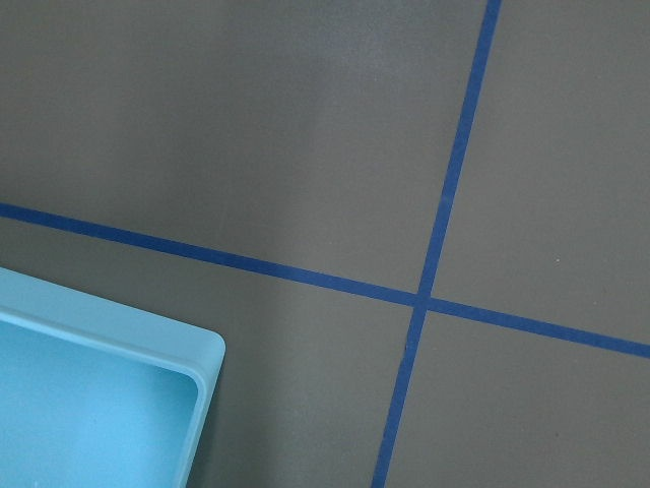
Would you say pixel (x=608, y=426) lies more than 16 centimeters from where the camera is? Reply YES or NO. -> YES
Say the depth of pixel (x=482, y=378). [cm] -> 36.1 centimeters
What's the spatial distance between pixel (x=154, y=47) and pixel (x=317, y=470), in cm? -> 34.3 centimeters
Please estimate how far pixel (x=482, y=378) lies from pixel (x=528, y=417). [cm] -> 4.8 centimeters
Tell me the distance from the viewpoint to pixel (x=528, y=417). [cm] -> 36.3 centimeters
